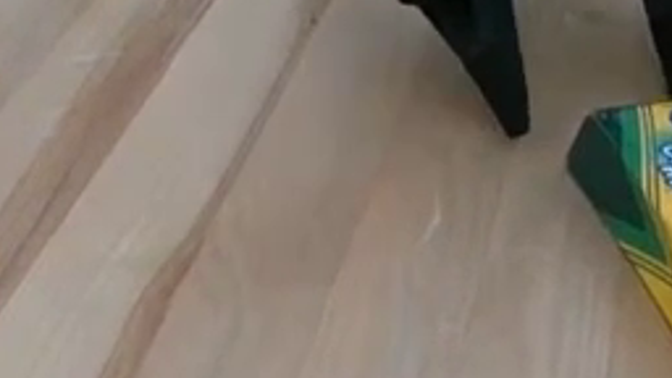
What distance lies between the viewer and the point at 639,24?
405 mm

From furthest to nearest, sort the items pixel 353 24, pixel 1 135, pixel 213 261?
pixel 353 24
pixel 1 135
pixel 213 261

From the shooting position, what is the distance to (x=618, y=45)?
39.1cm

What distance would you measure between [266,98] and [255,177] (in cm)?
4.4

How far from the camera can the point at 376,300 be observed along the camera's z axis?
27.5 centimetres

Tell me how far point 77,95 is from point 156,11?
0.203 feet

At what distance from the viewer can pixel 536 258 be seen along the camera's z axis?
29.4 centimetres

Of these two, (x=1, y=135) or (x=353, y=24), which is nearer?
(x=1, y=135)

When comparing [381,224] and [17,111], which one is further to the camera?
[17,111]

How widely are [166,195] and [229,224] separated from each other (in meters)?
0.03

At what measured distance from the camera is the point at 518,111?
0.33 m

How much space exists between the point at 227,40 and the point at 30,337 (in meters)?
0.16

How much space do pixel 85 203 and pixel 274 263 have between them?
0.224ft

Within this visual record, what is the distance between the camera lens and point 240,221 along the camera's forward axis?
11.53 inches

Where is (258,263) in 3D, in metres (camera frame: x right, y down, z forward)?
(-0.025, 0.025, 0.281)

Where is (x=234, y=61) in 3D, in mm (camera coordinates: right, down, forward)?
(-41, -51, 354)

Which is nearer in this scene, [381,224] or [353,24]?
[381,224]

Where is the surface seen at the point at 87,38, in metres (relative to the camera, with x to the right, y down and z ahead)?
(-0.100, -0.060, 0.355)

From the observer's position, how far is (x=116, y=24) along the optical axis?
14.28 inches

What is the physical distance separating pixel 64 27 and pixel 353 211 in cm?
14.9

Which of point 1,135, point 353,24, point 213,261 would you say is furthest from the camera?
point 353,24

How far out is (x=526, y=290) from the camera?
0.28 m

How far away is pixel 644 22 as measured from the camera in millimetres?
406
